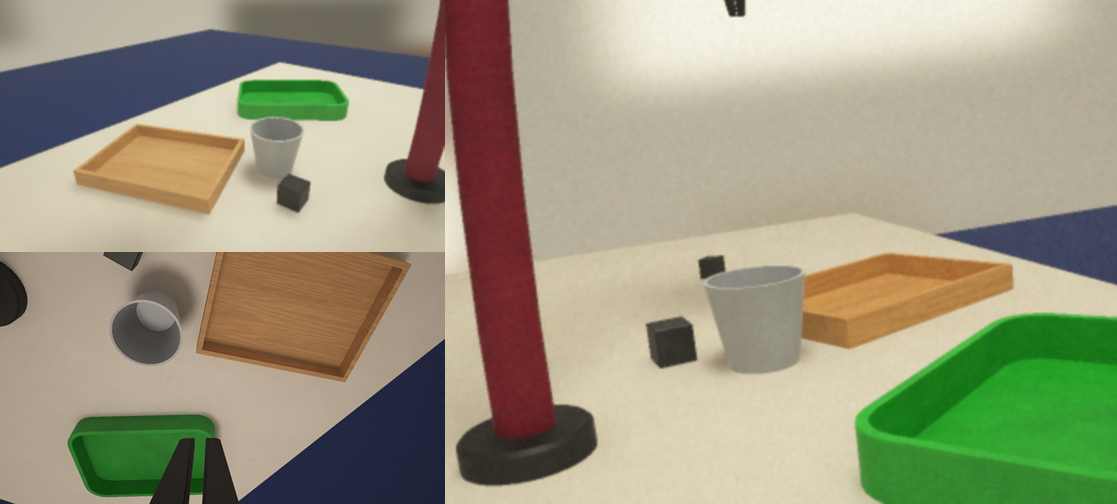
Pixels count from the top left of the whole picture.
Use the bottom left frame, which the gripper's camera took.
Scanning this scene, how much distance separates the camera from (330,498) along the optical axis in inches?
78.08

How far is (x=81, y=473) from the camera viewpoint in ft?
1.769

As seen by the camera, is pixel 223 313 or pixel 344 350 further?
pixel 344 350

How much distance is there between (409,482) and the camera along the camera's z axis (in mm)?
1906

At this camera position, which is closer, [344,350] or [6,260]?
[6,260]

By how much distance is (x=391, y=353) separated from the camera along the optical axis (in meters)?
0.457

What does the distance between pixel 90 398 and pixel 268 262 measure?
0.350 meters

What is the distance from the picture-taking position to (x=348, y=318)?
0.420m

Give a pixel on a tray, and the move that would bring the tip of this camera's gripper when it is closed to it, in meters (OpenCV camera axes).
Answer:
(297, 309), offset (0.115, -0.126, 0.268)

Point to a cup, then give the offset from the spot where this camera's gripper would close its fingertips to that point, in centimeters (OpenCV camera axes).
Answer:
(147,329), offset (-9.5, -9.9, 27.5)

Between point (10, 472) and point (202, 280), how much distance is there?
54.4 centimetres

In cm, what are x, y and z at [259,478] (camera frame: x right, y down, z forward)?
(7.6, 20.9, 61.6)

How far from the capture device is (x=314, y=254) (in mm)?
371

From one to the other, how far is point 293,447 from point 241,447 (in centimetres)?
10.0

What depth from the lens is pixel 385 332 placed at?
43.7cm

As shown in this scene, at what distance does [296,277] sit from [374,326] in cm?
12.7

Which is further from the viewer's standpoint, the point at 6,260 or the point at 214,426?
the point at 214,426

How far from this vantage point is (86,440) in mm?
541

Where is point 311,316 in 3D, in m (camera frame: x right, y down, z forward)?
(0.125, -0.087, 0.417)
